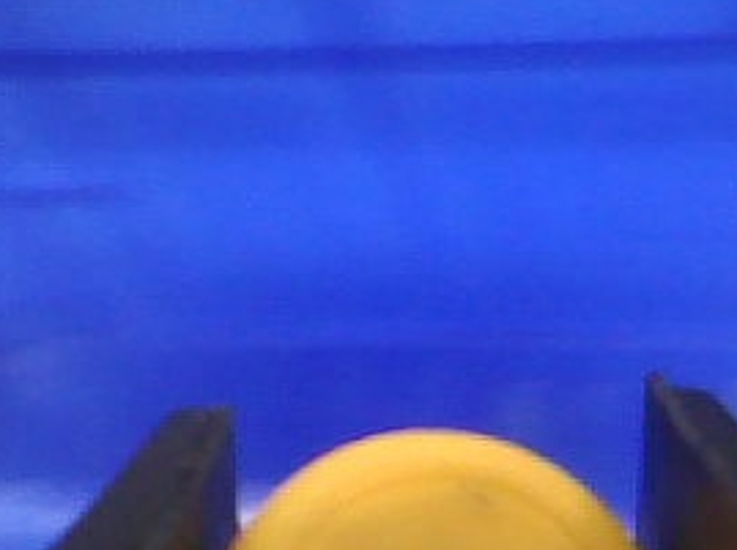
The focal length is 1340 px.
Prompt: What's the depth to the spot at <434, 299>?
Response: Roughly 28.6 centimetres

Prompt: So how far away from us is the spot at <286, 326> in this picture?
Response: Roughly 30.7 centimetres

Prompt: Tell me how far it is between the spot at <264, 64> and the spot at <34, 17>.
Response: Roughly 3.8 centimetres

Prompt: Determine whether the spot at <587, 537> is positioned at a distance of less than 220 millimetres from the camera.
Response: Yes

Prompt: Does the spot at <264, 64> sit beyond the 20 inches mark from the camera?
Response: No

